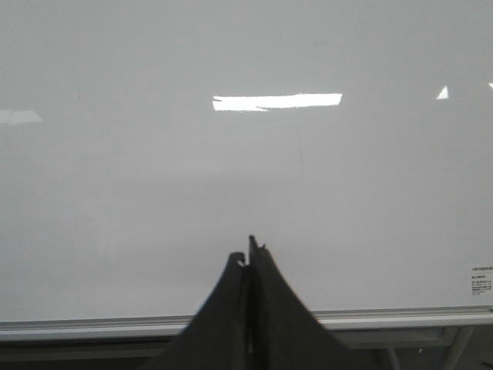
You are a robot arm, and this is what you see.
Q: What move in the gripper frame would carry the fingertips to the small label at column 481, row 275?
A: 221mm to the right, then 145mm down, then 210mm forward.
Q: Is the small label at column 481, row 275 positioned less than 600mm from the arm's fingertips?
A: Yes.
